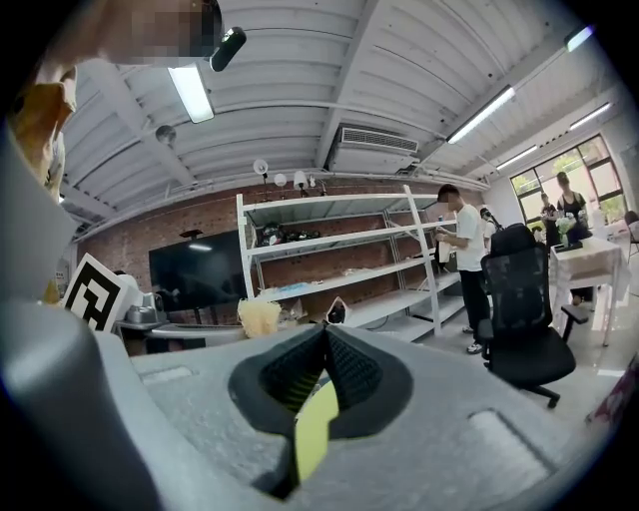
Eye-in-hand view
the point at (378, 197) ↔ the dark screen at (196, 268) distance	2.14 m
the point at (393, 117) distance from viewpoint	1.34 m
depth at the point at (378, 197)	1.64 m
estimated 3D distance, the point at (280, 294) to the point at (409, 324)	1.74 m
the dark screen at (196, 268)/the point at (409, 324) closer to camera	the dark screen at (196, 268)
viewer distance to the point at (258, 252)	1.26 m
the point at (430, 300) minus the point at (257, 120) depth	0.95 m
